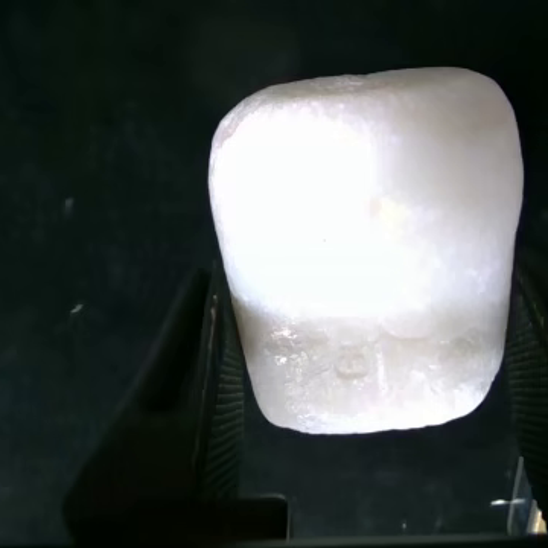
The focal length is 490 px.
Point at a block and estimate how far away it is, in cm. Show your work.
Pixel: (364, 250)
Opposite edges: (224, 267), (515, 238)
Apparent size = √((515 - 224)² + (267 - 238)²) = 292 px
Physical size ≈ 6.2 cm
Depth = focal length · physical size / apparent size = 490 · 6.2 / 292 = 10.4 cm
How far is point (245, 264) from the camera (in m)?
0.103
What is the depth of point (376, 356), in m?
0.114
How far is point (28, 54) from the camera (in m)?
0.095
